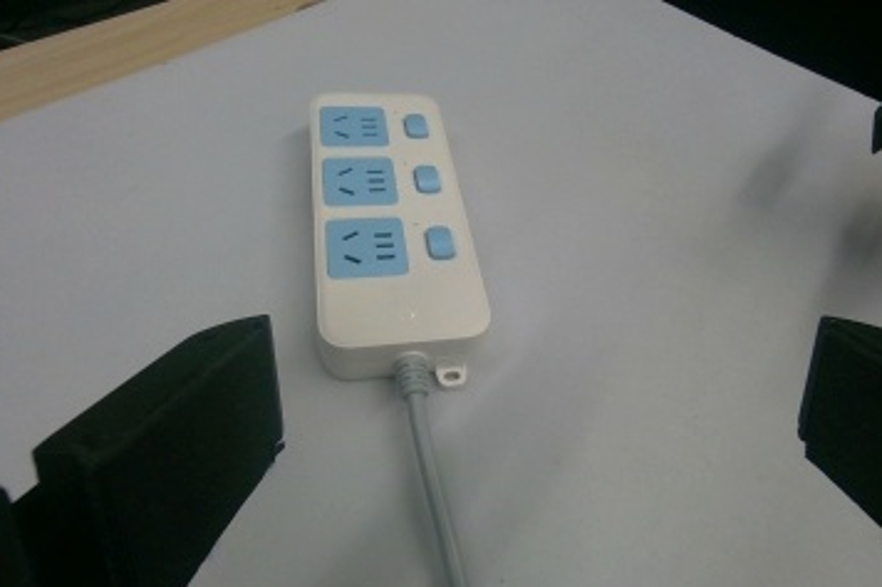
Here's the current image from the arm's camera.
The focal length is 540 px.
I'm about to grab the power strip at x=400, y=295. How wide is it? 7.0 centimeters.
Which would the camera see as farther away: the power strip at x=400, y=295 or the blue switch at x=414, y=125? The blue switch.
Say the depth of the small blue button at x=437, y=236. 24.8 centimeters.
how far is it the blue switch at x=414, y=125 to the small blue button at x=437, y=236 7.9 centimeters.
